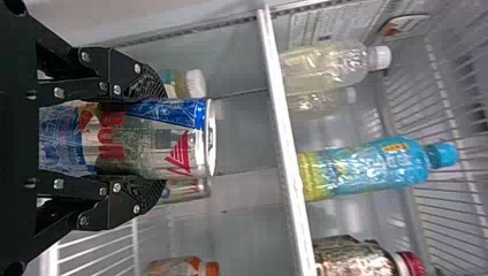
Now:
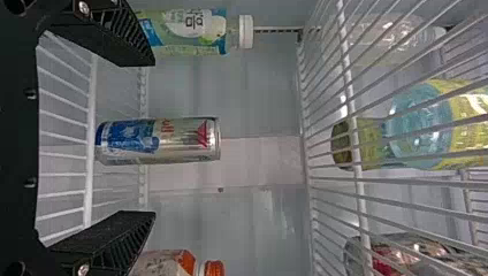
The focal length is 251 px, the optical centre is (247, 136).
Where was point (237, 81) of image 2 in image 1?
[228, 130]
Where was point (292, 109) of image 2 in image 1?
[270, 147]
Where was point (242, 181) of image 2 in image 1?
[238, 204]
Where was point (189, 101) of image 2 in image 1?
hidden
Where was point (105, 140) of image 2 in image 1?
hidden
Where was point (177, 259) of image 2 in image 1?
[188, 261]
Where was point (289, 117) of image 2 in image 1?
[268, 153]
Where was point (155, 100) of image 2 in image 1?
hidden
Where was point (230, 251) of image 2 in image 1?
[235, 256]
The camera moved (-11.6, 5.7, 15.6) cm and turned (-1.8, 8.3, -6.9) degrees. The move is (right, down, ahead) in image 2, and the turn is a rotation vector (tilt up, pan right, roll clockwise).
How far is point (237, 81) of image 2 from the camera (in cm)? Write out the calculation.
Match in image 1: (228, 130)
Lens distortion: small
Without the rotation = (228, 130) rotated by (1.8, -8.3, 6.9) degrees = (192, 117)
Parallax in x = 192 - 237 = -45 px
Pixels from centre = 192 - 247 = -55 px
Depth = (focal length × move right - pixels from centre × move ahead) / parallax = (251 × (-11.6) - (-55) × 15.6) / (-45) = (-2911.6 - (-858)) / (-45) = -2053.6 / (-45) = 45.6 cm
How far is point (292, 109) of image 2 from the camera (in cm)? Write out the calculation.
Match in image 1: (270, 147)
Lens distortion: small
Without the rotation = (270, 147) rotated by (1.8, -8.3, 6.9) degrees = (233, 140)
Parallax in x = 233 - 292 = -59 px
Pixels from centre = 233 - 247 = -14 px
Depth = (focal length × move right - pixels from centre × move ahead) / parallax = (251 × (-11.6) - (-14) × 15.6) / (-59) = (-2911.6 - (-218.4)) / (-59) = -2693.2 / (-59) = 45.6 cm
